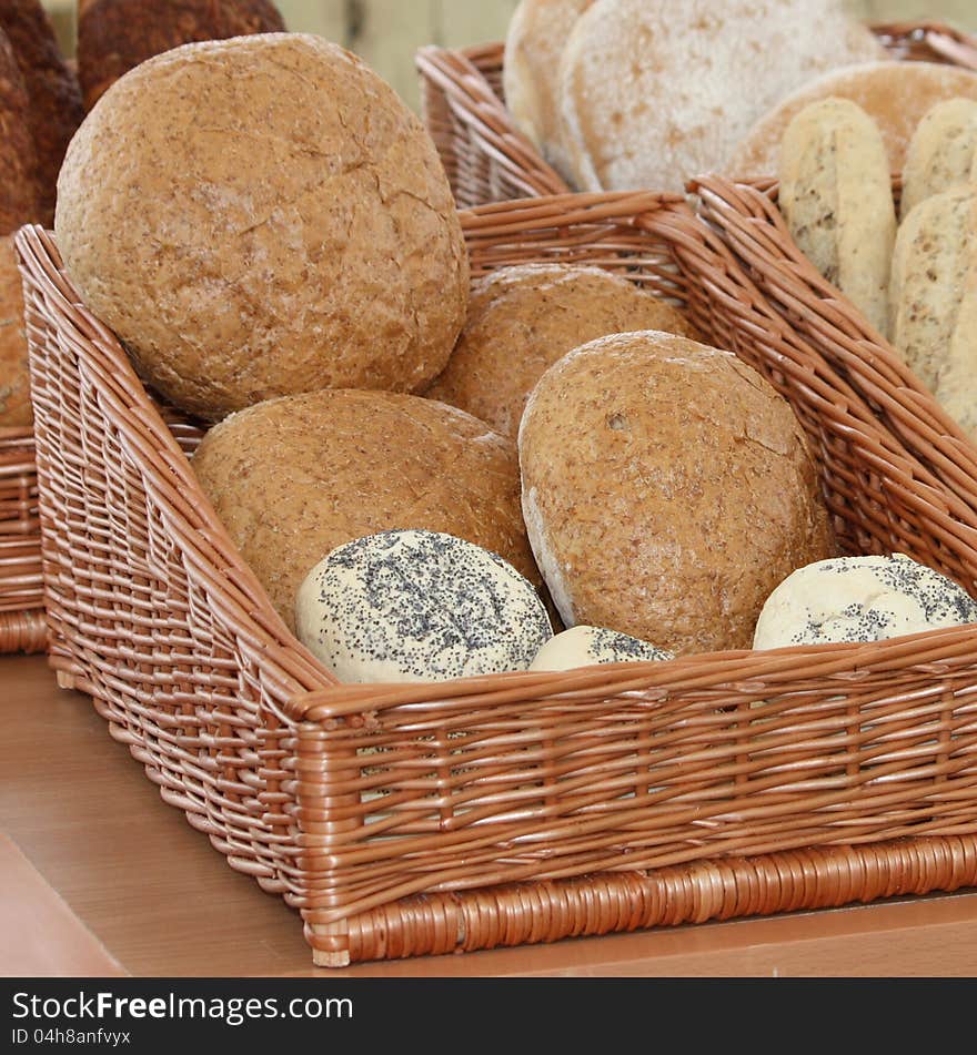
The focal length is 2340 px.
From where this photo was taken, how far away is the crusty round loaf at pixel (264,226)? 1285 mm
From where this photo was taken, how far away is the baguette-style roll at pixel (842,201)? 1418 mm
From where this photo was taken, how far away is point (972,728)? 1126 mm
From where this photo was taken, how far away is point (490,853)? 1062 mm
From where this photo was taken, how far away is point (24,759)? 1266 mm
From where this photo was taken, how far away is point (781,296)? 1371 mm
